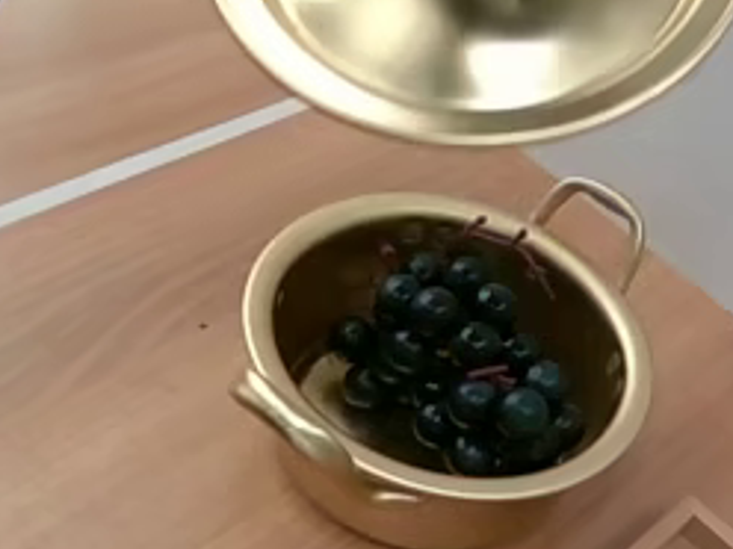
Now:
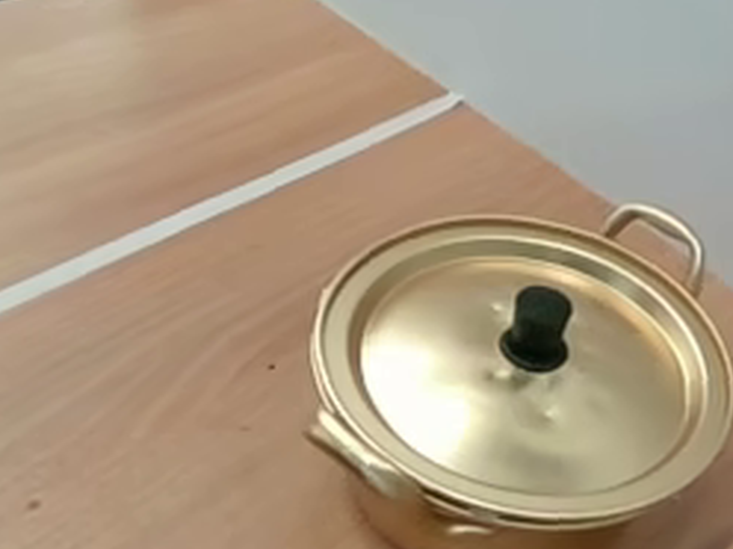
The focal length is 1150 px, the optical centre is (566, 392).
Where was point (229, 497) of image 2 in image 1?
[153, 456]
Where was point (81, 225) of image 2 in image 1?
[9, 172]
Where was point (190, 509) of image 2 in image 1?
[112, 467]
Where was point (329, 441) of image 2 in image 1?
[257, 402]
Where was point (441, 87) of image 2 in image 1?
hidden
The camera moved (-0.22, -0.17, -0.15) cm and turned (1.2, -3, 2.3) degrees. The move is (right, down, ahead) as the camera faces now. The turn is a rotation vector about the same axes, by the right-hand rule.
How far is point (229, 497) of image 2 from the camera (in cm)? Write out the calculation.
In image 1: (153, 456)
Lens distortion: small
With the camera's turn undone = (153, 456) rotated by (-1.2, 3, -2.3) degrees = (223, 494)
Disparity in x = 223 - 229 = -6 px, too small to triangulate
Estimated depth ≈ 47.1 cm
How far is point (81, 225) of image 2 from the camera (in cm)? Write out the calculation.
In image 1: (9, 172)
Lens distortion: small
With the camera's turn undone = (9, 172) rotated by (-1.2, 3, -2.3) degrees = (76, 222)
Disparity in x = 76 - 81 = -5 px, too small to triangulate
Estimated depth ≈ 55.9 cm
